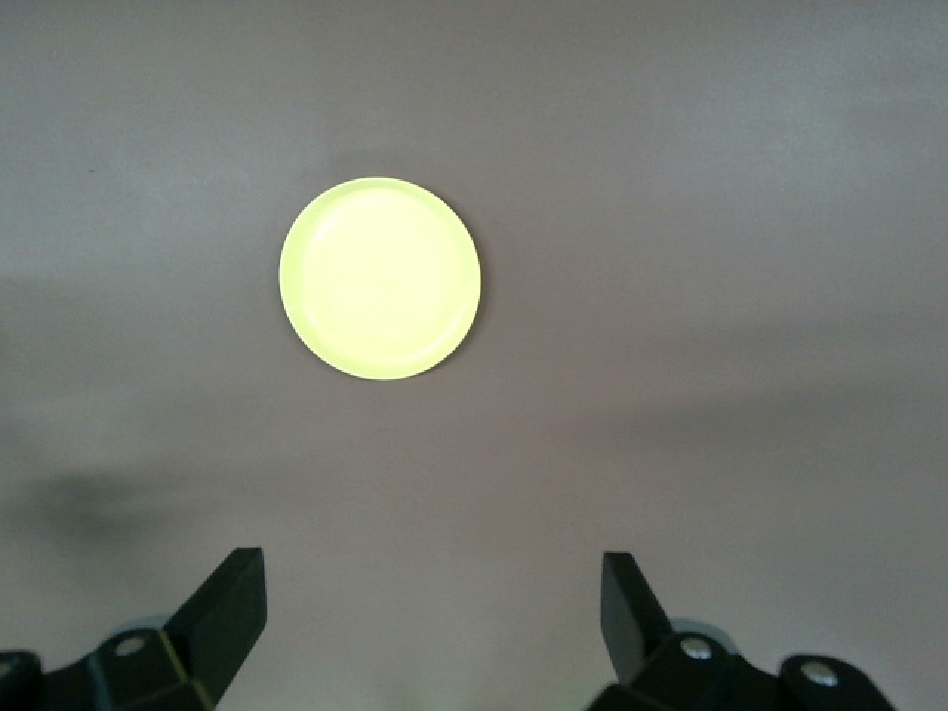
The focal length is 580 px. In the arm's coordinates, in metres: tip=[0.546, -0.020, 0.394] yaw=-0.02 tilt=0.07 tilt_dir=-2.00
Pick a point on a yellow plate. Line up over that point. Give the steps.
Yellow plate: pixel (379, 267)
Spot straight below the gripper: (473, 345)
Gap right in the image ≈ -0.086 m
Gap up in the image ≈ 0.075 m
Image right, in the arm's axes = (cos(yaw), sin(yaw)) = (cos(-0.02), sin(-0.02)) = (1.000, -0.020)
Image up, in the arm's axes = (-sin(yaw), cos(yaw)) = (0.020, 1.000)
Move = gap right * image right + gap up * image up = -0.086 * (1.000, -0.020) + 0.075 * (0.020, 1.000) = (-0.084, 0.077) m
Goal = tip + move = (0.546, -0.020) + (-0.084, 0.077) = (0.462, 0.057) m
Length of the move = sqrt((-0.084)^2 + 0.077^2) = 0.114 m
Lined up to begin with (within 0.02 m)? 0.114 >= 0.02, so no
